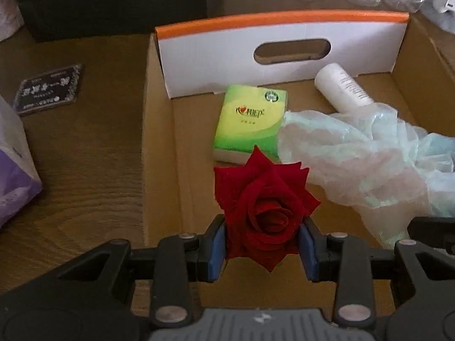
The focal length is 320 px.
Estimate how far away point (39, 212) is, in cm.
19.8
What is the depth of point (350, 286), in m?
0.071
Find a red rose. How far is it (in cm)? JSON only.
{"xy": [264, 203], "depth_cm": 13.9}
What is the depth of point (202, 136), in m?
0.242
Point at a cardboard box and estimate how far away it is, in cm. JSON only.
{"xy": [451, 98], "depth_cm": 21.6}
